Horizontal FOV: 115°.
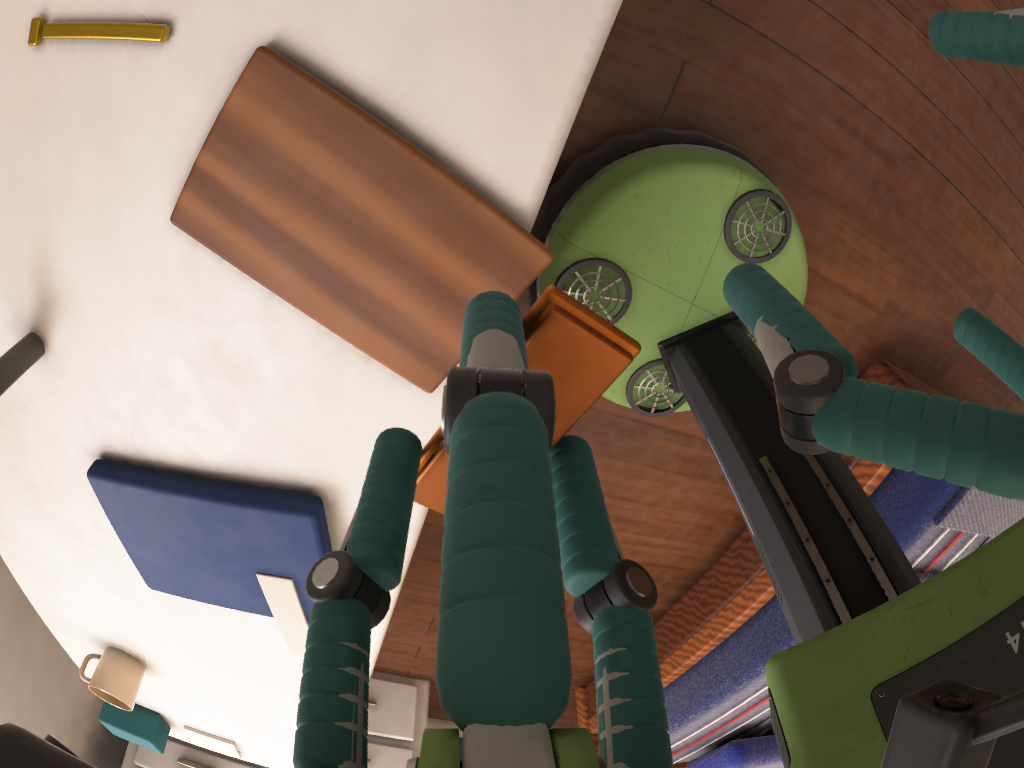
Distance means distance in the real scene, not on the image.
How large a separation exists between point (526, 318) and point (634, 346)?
0.029 metres

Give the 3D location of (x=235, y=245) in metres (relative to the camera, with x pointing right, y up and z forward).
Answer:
(-0.174, 0.087, 0.283)

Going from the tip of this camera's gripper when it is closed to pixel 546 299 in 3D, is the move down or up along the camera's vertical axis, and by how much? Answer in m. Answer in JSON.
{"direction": "up", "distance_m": 0.033}

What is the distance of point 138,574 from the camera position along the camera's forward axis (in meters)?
0.507

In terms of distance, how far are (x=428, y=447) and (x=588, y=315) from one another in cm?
5.9

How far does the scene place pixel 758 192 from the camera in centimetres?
75.5

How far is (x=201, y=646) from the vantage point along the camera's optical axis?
2.001ft

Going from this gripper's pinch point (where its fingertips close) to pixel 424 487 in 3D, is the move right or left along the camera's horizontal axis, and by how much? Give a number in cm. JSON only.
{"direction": "left", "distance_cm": 1.9}

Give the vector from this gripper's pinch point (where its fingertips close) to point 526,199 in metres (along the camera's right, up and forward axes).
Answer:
(0.015, 0.122, 0.159)

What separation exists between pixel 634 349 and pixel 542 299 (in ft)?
0.090

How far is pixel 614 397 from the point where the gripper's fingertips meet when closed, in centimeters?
88.7

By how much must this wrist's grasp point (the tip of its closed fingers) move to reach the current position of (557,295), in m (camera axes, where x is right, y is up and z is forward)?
(0.017, 0.034, -0.012)

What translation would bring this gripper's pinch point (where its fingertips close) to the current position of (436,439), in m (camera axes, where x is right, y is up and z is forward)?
(-0.014, -0.002, 0.011)

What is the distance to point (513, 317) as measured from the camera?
0.111m

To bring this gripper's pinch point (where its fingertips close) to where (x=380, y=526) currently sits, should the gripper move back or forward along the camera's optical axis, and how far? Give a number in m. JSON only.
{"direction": "back", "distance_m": 0.019}

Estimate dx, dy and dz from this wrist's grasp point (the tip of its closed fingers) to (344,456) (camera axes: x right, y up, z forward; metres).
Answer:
(-0.129, -0.045, 0.265)

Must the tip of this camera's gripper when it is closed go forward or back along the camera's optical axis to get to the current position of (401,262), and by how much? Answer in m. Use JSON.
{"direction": "forward", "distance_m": 0.166}

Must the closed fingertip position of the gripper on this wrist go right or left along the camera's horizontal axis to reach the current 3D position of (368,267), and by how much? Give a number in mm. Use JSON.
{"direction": "left", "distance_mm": 80}

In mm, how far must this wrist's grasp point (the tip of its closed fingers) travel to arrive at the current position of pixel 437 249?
191

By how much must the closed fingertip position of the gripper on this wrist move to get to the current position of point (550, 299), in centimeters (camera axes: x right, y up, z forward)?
(1.6, 3.3, -1.2)
